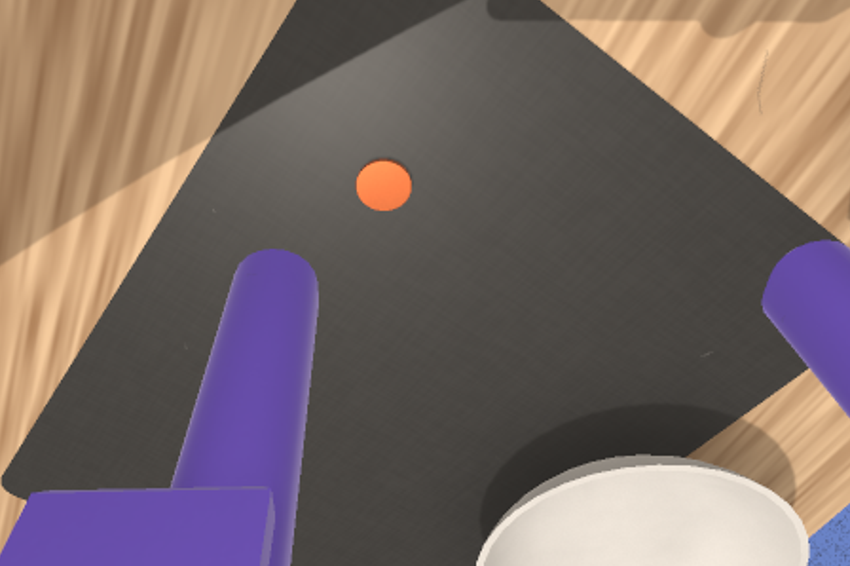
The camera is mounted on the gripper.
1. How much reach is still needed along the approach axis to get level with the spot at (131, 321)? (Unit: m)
Depth-wise, along the approach, the spot at (131, 321) lies in front of the fingers by 0.100 m.
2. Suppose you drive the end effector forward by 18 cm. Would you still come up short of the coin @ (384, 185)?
No
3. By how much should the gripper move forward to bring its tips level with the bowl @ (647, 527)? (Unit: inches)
Looking down the gripper's axis, the fingertips are behind the bowl @ (647, 527) by 3.2 in.
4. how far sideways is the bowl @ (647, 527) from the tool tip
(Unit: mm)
Seen from the wrist camera, the bowl @ (647, 527) is offset from the fingertips by 91 mm to the right.
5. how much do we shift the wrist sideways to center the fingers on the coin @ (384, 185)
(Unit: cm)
The left/right displacement of the coin @ (384, 185) relative to the tool tip is 2.4 cm to the left.
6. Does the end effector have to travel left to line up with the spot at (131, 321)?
Yes
